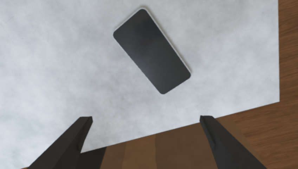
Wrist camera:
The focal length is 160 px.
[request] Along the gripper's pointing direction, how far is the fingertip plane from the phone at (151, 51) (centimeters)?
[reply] Close to 19.2 centimeters.
